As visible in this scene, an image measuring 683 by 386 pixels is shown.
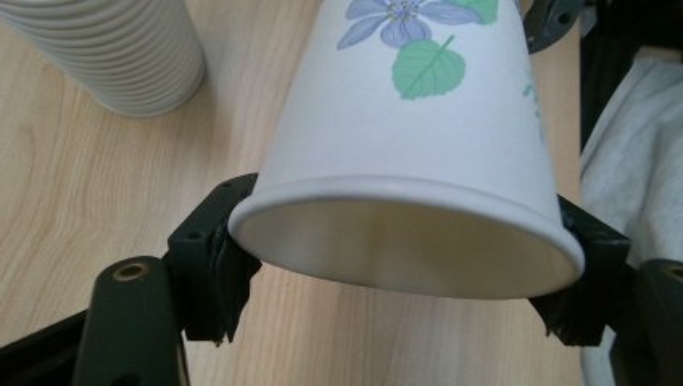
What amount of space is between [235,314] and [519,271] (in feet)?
0.224

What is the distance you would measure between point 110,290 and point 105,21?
127 millimetres

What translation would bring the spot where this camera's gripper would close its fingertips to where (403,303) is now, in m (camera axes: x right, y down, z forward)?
(0.027, 0.058, 0.094)

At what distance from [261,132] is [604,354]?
0.270m

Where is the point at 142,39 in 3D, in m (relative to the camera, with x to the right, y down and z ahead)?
(-0.090, -0.070, 0.158)

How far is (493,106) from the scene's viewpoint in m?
0.061

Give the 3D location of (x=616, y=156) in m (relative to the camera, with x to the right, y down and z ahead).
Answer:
(0.206, -0.027, 0.260)

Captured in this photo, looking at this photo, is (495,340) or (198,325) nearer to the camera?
(198,325)

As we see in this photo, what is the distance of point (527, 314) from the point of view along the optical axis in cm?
21.6

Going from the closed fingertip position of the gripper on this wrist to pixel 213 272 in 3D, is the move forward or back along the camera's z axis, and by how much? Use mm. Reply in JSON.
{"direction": "back", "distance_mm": 41}

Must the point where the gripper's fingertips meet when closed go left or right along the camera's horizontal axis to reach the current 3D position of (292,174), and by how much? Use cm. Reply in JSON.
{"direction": "left", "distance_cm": 1.8}

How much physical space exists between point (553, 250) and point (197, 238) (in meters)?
0.070

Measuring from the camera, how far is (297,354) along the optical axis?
0.194 meters

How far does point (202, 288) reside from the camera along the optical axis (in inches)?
2.85

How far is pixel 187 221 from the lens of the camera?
0.077 metres

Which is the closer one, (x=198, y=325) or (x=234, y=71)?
(x=198, y=325)

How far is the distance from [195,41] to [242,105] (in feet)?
0.146

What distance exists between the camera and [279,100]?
22.3 centimetres

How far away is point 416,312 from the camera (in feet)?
0.679

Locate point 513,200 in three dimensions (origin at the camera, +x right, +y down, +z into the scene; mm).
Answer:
(27, 1, 55)

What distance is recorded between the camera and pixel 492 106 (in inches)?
2.41

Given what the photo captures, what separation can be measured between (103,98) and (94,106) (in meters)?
0.020

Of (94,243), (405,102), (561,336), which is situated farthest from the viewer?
(94,243)

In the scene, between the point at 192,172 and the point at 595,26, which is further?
the point at 595,26

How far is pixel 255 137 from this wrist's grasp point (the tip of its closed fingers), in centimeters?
12.8

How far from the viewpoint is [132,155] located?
0.205 metres

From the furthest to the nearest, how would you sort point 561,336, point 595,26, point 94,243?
point 595,26
point 94,243
point 561,336
